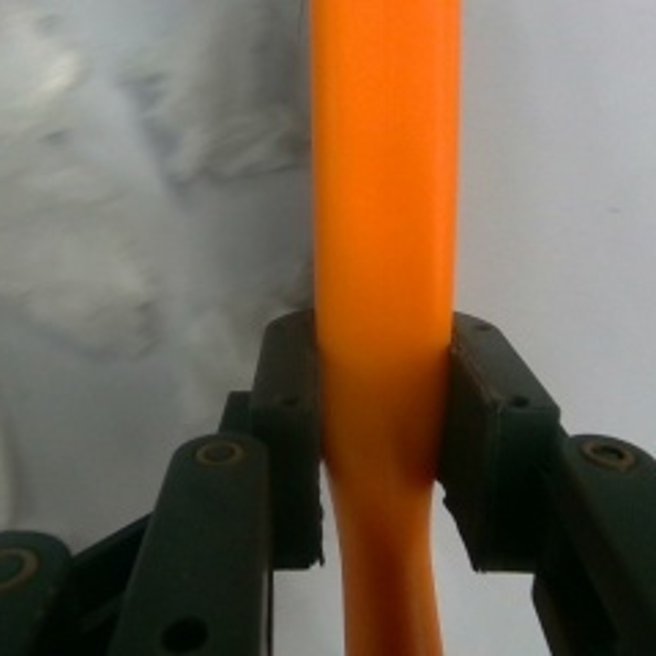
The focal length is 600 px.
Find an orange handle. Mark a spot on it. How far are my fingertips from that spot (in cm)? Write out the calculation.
Where the fingertips would meet: at (371, 362), depth ≈ 11.2 cm
Orange handle: at (384, 42), depth ≈ 7.9 cm
Forward = object depth − fingertip depth = 7.9 − 11.2 = -3.3 cm
Right of the fingertips ≈ -0.1 cm
Down from the fingertips ≈ -4.5 cm
Distance = √(forward² + right² + down²) = √((-3.3)² + (-0.1)² + (-4.5)²) = 5.6 cm
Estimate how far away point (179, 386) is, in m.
0.148
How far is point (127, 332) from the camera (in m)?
0.143
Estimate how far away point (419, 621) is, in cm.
10.1
